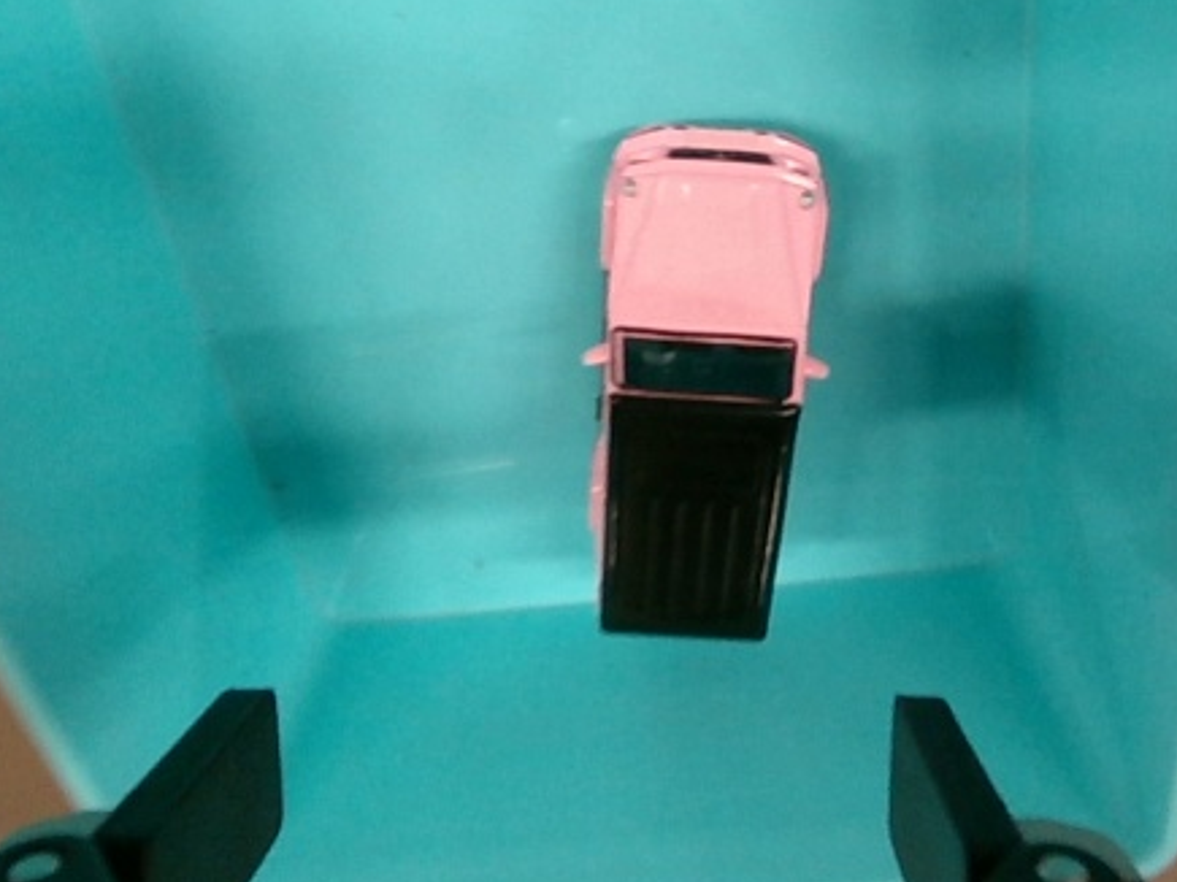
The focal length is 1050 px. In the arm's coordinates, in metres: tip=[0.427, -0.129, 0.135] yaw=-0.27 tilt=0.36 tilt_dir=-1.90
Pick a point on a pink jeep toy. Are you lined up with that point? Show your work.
Pink jeep toy: pixel (707, 374)
Going straight down, the gripper lands at: (619, 434)
Gap right in the image ≈ 0.021 m
Gap up in the image ≈ 0.012 m
Image right, in the arm's axes = (cos(yaw), sin(yaw)) = (cos(-0.27), sin(-0.27)) = (0.964, -0.267)
Image up, in the arm's axes = (-sin(yaw), cos(yaw)) = (0.267, 0.964)
Move = gap right * image right + gap up * image up = 0.021 * (0.964, -0.267) + 0.012 * (0.267, 0.964) = (0.023, 0.006) m
New position = tip + move = (0.427, -0.129) + (0.023, 0.006) = (0.450, -0.123) m
Length of the move = sqrt(0.023^2 + 0.006^2) = 0.024 m
Lined up (within 0.02 m)? 0.024 >= 0.02, so no
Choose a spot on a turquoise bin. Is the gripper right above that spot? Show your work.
Turquoise bin: pixel (1143, 501)
Going straight down, the gripper lands at: (619, 434)
Gap right in the image ≈ 0.109 m
Gap up in the image ≈ -0.002 m
Image right, in the arm's axes = (cos(yaw), sin(yaw)) = (cos(-0.27), sin(-0.27)) = (0.964, -0.267)
Image up, in the arm's axes = (-sin(yaw), cos(yaw)) = (0.267, 0.964)
Move = gap right * image right + gap up * image up = 0.109 * (0.964, -0.267) + (-0.002) * (0.267, 0.964) = (0.105, -0.031) m
New position = tip + move = (0.427, -0.129) + (0.105, -0.031) = (0.532, -0.160) m
Length of the move = sqrt(0.105^2 + (-0.031)^2) = 0.109 m
Lined up (within 0.02 m)? 0.109 >= 0.02, so no
